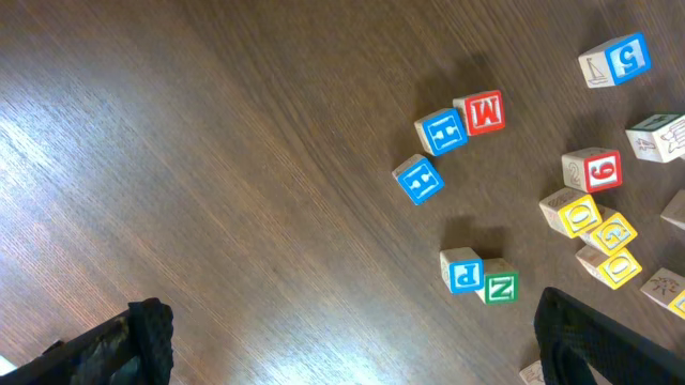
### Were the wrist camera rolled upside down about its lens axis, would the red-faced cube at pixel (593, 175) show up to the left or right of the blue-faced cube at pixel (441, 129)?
Left

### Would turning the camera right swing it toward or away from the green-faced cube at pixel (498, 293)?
Toward

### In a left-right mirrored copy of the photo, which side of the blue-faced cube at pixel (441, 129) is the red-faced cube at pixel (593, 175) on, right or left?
Left

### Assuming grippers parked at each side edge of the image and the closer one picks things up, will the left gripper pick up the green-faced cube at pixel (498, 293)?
No

